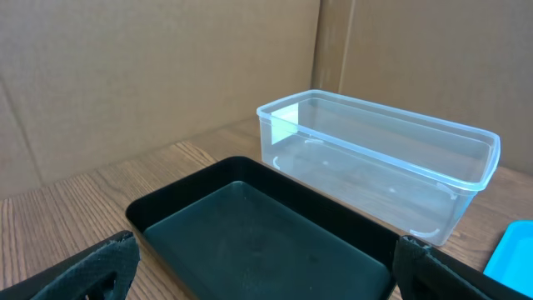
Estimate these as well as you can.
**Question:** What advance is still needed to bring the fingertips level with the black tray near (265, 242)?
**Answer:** 174 mm along the approach axis.

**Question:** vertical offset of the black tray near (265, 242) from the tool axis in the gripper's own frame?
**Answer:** It's 170 mm down in the gripper's frame.

